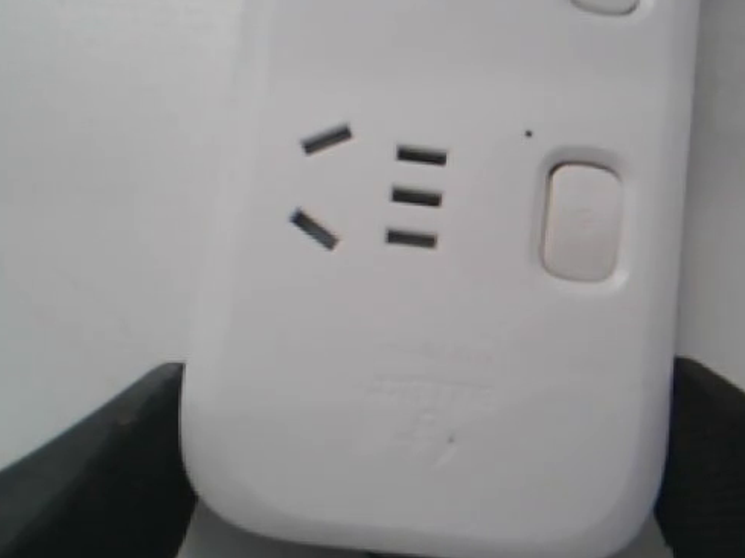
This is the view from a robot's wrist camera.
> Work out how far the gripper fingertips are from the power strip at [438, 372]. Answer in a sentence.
The distance from the fingertips to the power strip at [438, 372] is 0.8 in.
